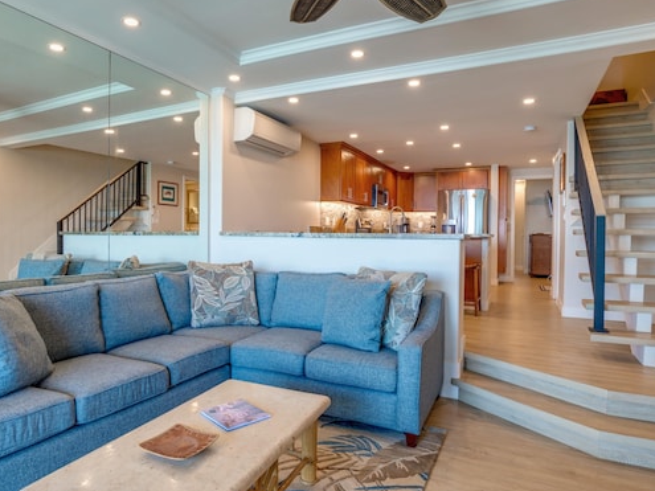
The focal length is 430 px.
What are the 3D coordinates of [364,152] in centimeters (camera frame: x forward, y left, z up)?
(709, -58, 151)

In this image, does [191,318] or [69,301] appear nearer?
[69,301]

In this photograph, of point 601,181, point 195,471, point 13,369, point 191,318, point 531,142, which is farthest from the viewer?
point 531,142

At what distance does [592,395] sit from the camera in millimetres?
2913

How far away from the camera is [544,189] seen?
36.7 ft

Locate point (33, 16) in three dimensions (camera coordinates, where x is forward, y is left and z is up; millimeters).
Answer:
(2601, 1878, 1464)

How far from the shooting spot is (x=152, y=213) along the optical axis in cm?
407

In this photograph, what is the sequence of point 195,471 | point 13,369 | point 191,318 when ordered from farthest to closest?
point 191,318
point 13,369
point 195,471

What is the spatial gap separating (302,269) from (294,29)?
2003 mm

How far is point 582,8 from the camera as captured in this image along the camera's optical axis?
2.86 metres

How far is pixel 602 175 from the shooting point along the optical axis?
17.5 feet

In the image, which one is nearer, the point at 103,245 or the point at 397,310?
the point at 397,310

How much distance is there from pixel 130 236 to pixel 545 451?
352 centimetres

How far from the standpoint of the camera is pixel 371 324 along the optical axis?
288 centimetres

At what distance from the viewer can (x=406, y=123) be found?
535 centimetres

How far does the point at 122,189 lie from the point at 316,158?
3103 mm

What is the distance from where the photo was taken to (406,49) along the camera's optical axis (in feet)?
11.1

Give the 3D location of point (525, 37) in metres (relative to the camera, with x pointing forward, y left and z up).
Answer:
(3.25, -1.42, 1.50)

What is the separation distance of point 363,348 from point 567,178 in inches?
166

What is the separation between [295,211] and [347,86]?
6.78 ft

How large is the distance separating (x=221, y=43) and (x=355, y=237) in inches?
74.5

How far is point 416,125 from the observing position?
17.8 feet
